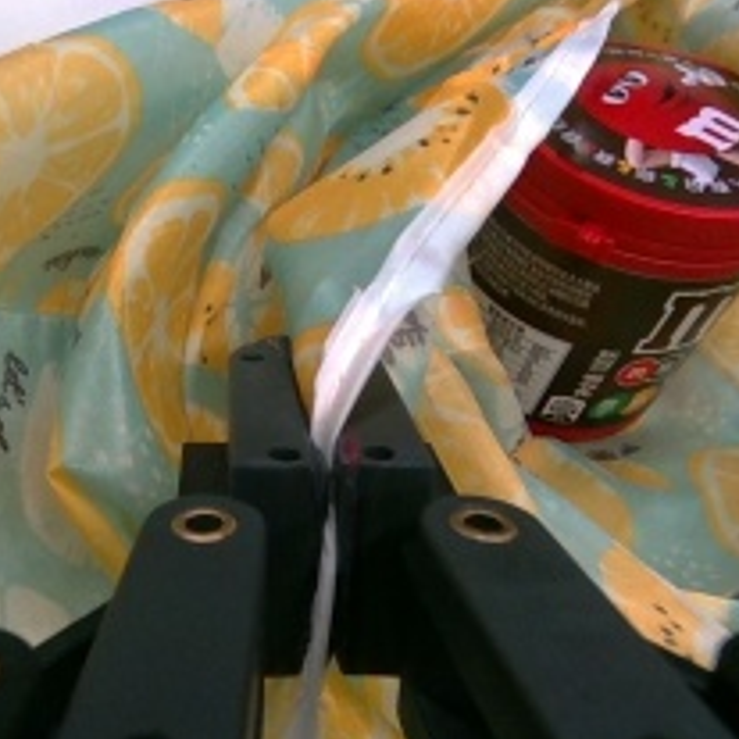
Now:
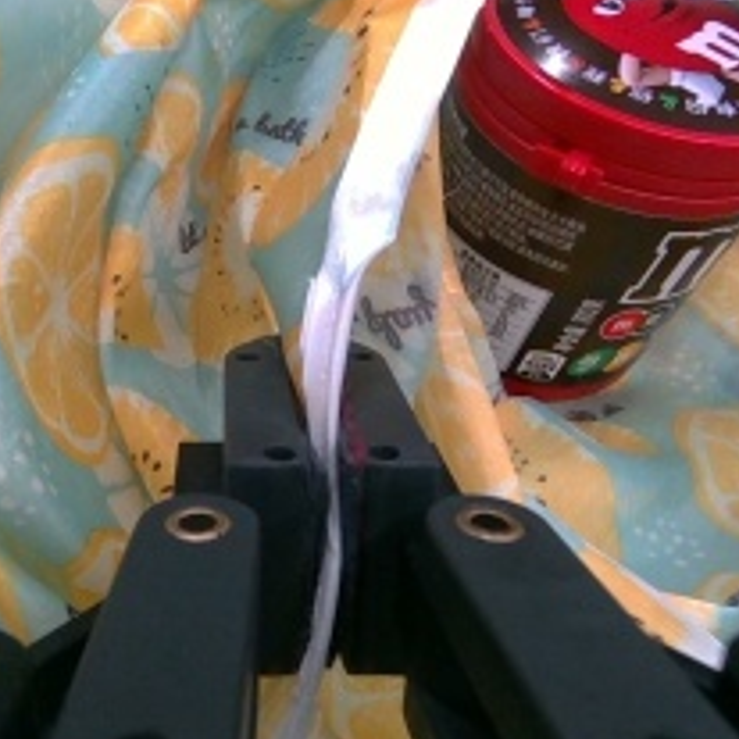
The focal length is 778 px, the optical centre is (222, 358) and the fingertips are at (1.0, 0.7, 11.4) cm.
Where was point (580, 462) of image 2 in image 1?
[600, 495]
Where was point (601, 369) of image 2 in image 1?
[619, 412]
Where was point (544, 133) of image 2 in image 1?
[560, 207]
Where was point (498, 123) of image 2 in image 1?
[521, 197]
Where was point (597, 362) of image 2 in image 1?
[615, 406]
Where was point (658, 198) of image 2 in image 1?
[662, 262]
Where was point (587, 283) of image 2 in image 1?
[603, 336]
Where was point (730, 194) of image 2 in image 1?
[727, 259]
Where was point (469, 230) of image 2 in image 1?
[495, 288]
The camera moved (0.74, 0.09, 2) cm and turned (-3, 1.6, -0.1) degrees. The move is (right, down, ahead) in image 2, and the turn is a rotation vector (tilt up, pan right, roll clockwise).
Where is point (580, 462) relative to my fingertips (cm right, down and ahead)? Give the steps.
Same point in image 1: (600, 495)
Lens distortion: small, but the parallax is too slight for a reliable depth
Estimated depth ≈ 14.9 cm
Right of the camera = (x - centre x) · depth / focal length = (580 - 222) · 14.9 / 778 = 6.9 cm
Down from the camera = (y - centre y) · depth / focal length = (462 - 358) · 14.9 / 778 = 2.0 cm
Offset = (right, down, depth) - fingertips = (6.9, 2.0, 14.9) - (1.0, 0.7, 11.4) = (5.9, 1.3, 3.5) cm
Would the fingertips close on that exact spot? no
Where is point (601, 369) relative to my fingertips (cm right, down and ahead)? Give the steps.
Same point in image 1: (619, 412)
Lens distortion: small
With the camera's turn undone = (619, 412) rotated by (3, -1.6, 0.1) degrees = (591, 371)
Disparity in x = 591 - 601 = -10 px
Pixels from centre = 591 - 222 = 369 px
Depth = (focal length · move right - pixels from centre · move ahead) / disparity = (778 · 0.74 - 369 · 2) / (-10) = (575.72 - 738) / (-10) = -162.28 / (-10) = 16.2 cm
Right of the camera = (x - centre x) · depth / focal length = (601 - 222) · 16.2 / 778 = 7.9 cm
Down from the camera = (y - centre y) · depth / focal length = (369 - 358) · 16.2 / 778 = 0.2 cm
Offset = (right, down, depth) - fingertips = (7.9, 0.2, 16.2) - (1.0, 0.7, 11.4) = (6.9, -0.5, 4.8) cm
Would the fingertips close on that exact spot? no
